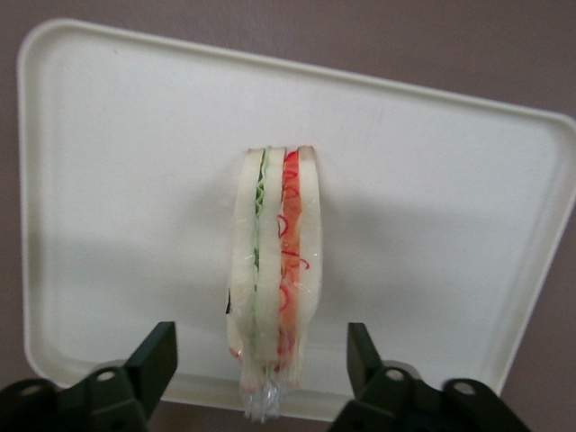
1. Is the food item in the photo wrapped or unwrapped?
Wrapped in clear plastic
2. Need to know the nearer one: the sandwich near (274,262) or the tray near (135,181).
The sandwich.
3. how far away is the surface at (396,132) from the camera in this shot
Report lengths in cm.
~24.2 centimeters.
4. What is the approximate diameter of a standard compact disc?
A standard compact disc is approximately 12 centimetres in diameter.
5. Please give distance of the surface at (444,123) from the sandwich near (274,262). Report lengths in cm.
~15.7 centimeters.
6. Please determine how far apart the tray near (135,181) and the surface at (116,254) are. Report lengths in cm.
~5.8 centimeters.
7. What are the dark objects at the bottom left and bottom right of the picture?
The gripper's fingers
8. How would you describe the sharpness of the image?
The image is somewhat soft and grainy, although the main objects remain recognisable.
